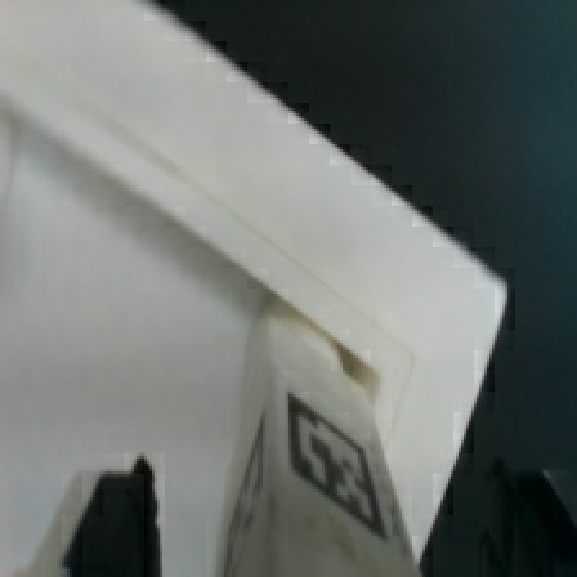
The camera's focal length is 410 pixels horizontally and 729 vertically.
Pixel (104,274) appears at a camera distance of 5.5 inches.
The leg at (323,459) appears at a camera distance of 3.3 inches.
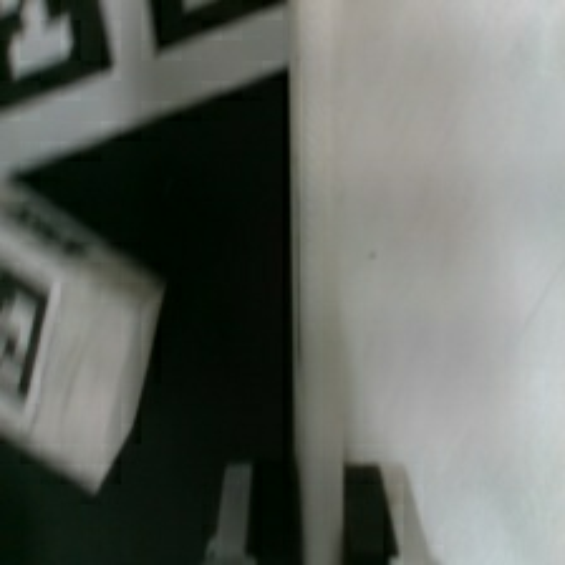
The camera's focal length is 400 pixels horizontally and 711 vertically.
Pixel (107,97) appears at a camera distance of 5.1 inches.
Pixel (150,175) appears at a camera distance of 5.1 inches.
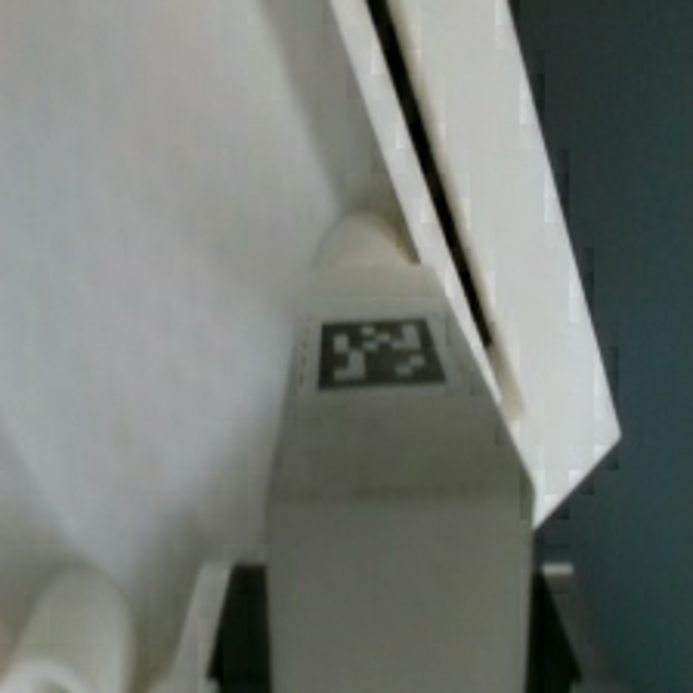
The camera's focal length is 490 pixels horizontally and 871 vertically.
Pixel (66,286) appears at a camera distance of 5.7 inches.
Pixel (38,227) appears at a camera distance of 5.5 inches.
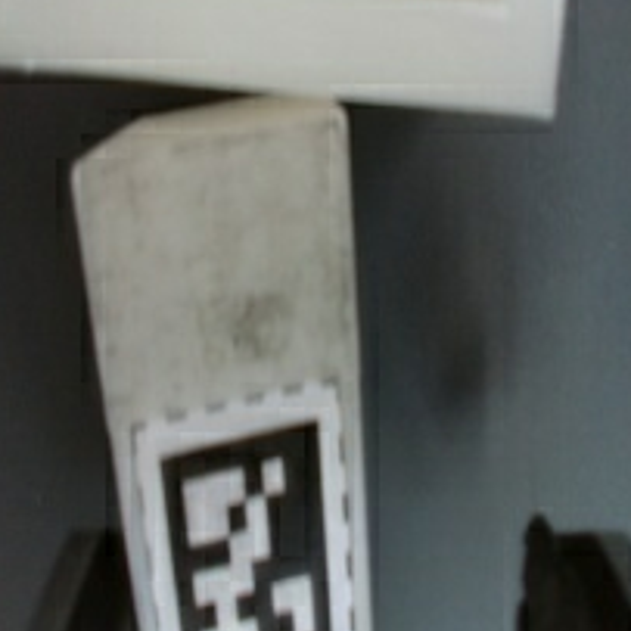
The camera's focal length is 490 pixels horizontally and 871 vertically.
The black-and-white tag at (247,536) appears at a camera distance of 2.5 inches.
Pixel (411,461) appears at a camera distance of 3.9 inches.
